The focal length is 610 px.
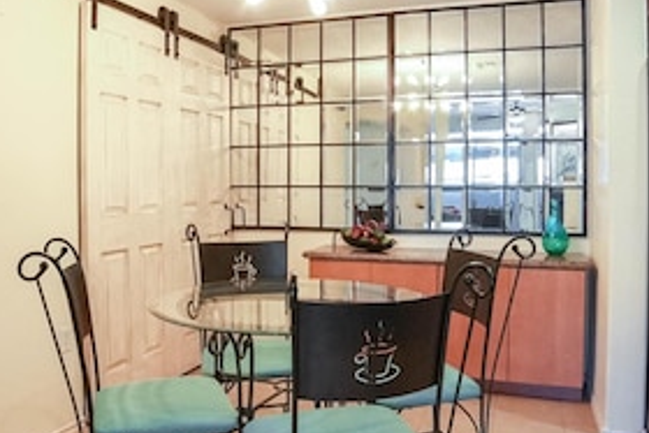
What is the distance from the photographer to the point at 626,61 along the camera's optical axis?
119 inches

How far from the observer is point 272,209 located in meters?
4.76

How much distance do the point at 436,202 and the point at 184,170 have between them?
1.80 meters

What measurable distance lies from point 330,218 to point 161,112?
1.98 meters

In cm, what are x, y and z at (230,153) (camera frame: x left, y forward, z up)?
(74, 461, 49)

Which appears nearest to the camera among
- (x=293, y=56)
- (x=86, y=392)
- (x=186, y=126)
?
(x=86, y=392)

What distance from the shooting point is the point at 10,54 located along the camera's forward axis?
258 centimetres

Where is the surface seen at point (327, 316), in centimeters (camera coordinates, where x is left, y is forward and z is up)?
(0, 157, -25)

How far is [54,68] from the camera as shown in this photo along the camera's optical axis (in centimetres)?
283

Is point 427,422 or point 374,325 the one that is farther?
point 427,422

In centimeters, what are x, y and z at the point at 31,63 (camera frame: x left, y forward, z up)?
(137, 270, 72)

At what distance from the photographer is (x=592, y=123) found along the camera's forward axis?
12.2 ft

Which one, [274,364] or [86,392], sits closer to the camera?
[86,392]

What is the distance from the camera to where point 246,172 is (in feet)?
15.4

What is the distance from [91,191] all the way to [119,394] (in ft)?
4.08

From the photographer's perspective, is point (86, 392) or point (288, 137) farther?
point (288, 137)

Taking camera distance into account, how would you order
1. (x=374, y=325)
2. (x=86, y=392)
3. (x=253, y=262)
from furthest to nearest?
(x=253, y=262) > (x=86, y=392) > (x=374, y=325)

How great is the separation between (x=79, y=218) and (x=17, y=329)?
616 millimetres

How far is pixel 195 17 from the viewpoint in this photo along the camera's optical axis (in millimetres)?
4129

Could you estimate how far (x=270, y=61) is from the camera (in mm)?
4753

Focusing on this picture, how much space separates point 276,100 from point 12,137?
251cm

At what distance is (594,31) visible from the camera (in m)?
3.56

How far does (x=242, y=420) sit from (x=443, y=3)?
10.4ft
